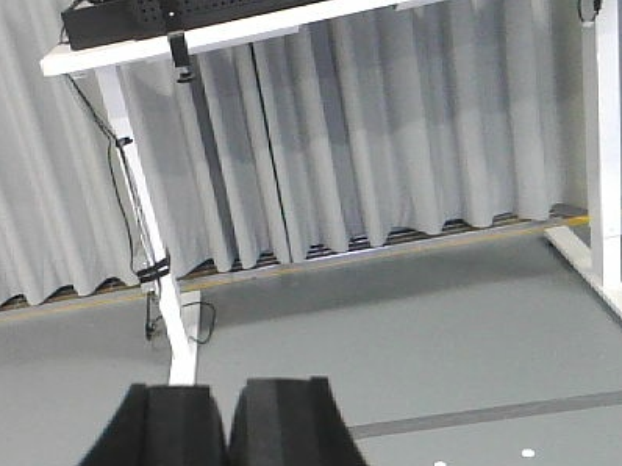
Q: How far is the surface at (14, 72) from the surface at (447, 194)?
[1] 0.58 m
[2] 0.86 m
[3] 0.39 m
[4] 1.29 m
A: 4
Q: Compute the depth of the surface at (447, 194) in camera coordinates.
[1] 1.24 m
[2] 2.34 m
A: 2
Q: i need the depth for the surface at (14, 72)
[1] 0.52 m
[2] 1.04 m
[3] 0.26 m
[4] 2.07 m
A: 4
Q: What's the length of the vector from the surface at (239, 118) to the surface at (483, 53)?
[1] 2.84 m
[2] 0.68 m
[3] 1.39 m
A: 2
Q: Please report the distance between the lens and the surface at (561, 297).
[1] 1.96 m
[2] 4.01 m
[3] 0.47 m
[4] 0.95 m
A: 1
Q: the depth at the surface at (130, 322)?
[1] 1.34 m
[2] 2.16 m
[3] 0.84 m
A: 2
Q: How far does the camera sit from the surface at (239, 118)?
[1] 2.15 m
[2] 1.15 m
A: 1
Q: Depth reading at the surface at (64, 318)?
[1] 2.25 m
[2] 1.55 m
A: 1
